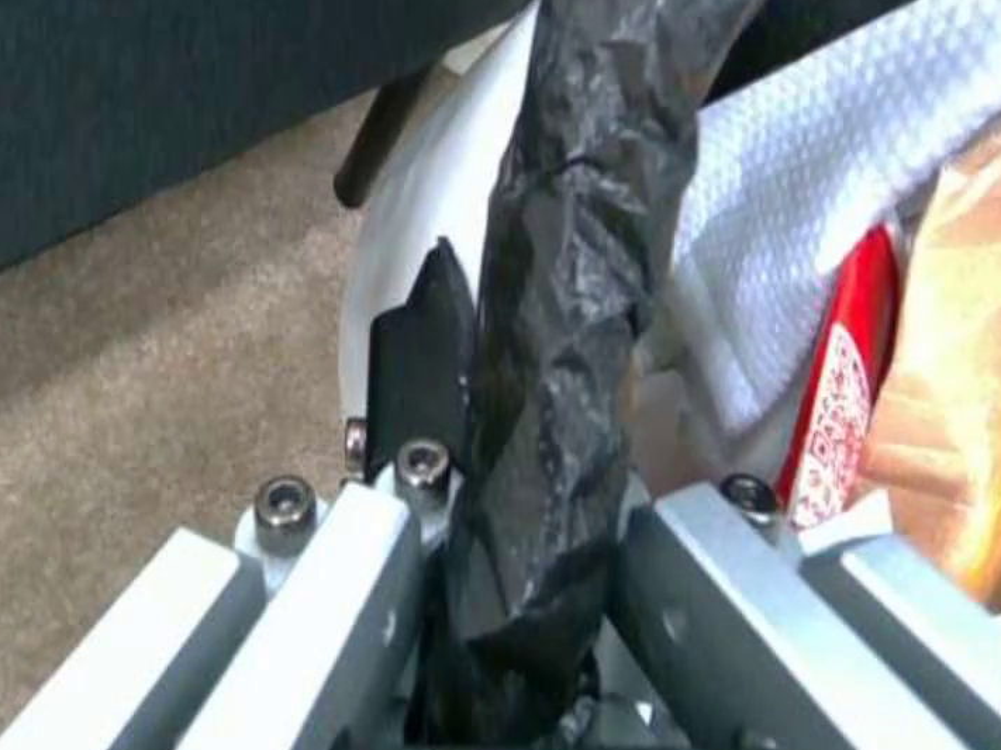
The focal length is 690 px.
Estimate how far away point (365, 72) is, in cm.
27.7
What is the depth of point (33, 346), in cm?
40.0
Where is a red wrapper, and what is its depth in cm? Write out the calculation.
Pixel: (841, 396)
Opposite edges: (812, 368), (879, 388)
Size in the image = sqrt((879 - 812)^2 + (388 - 368)^2) = 70 px
Real size ≈ 1.4 cm
Distance from the camera = focal length * real size / size in the image = 690 * 1.4 / 70 = 13.8 cm
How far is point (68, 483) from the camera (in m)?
0.389
